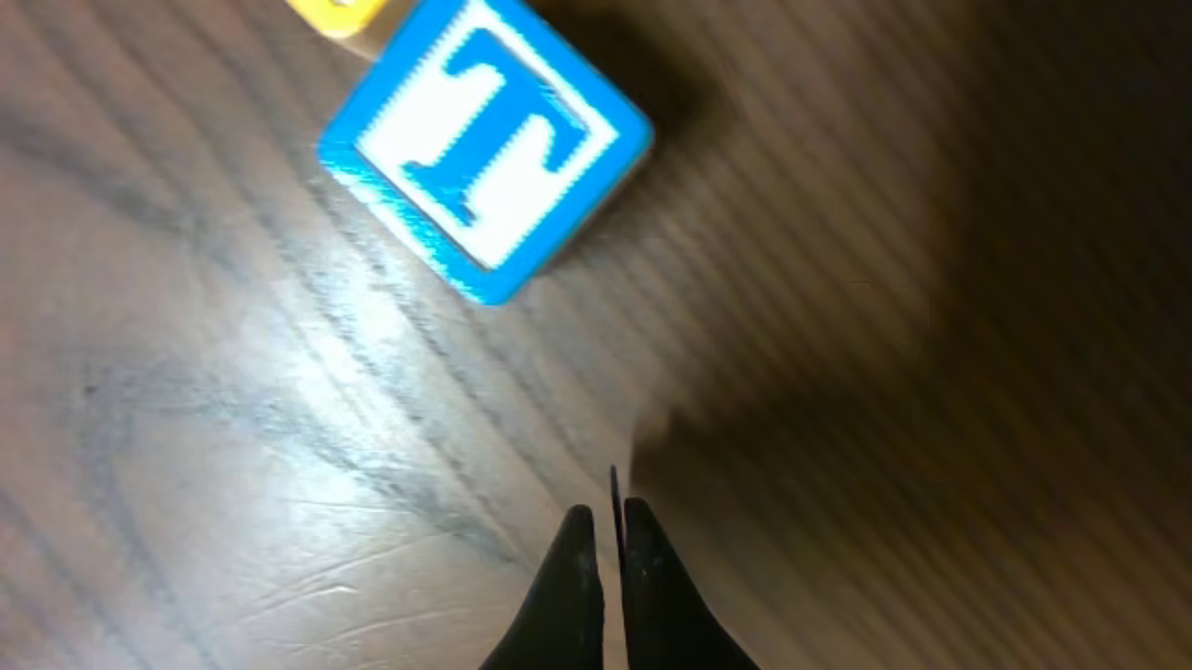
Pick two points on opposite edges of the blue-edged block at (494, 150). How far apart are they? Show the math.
Actual size ≈ 3.0 cm
Opposite edges: (386, 51), (578, 227)
Apparent size = √((578 − 386)² + (227 − 51)²) = 260 px
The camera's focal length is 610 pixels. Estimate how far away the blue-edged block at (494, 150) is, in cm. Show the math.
Depth = focal length × actual size ÷ apparent size = 610 × 3.0 ÷ 260 = 7.0 cm
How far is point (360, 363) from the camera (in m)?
0.109
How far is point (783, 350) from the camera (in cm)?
10.2
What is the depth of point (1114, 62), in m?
0.089
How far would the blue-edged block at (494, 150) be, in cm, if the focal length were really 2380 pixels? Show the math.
Depth = focal length × actual size ÷ apparent size = 2380 × 3.0 ÷ 260 = 27.5 cm
